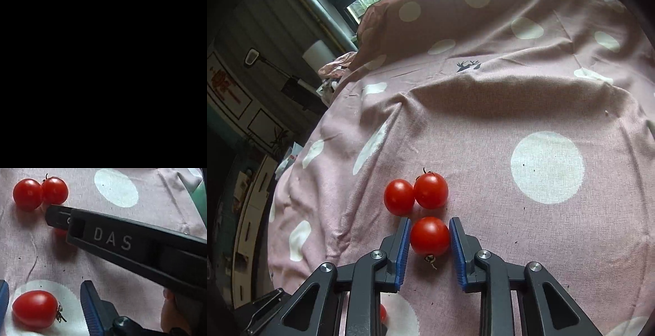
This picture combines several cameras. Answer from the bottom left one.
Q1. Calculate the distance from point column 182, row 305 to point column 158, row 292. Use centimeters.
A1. 10.4

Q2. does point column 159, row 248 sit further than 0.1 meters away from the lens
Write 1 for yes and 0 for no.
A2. 0

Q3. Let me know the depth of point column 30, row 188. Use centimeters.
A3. 14.9

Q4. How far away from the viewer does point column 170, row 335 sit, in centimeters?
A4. 8.4

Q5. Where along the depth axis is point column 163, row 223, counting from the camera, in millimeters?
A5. 240

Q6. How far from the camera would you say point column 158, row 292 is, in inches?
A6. 7.7

